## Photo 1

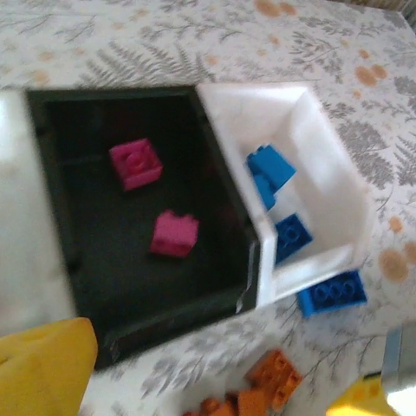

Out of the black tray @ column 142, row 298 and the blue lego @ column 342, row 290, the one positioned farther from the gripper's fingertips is the blue lego.
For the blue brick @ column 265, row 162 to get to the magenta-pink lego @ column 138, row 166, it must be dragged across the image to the left.
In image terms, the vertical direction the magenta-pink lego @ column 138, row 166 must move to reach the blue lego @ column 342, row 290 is down.
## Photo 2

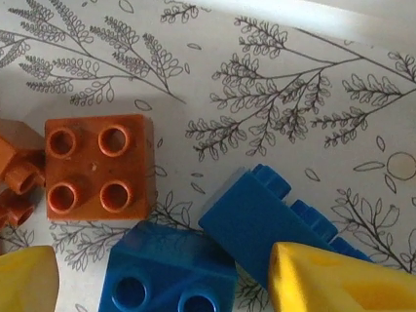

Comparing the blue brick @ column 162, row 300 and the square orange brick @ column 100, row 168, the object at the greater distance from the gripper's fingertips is the square orange brick.
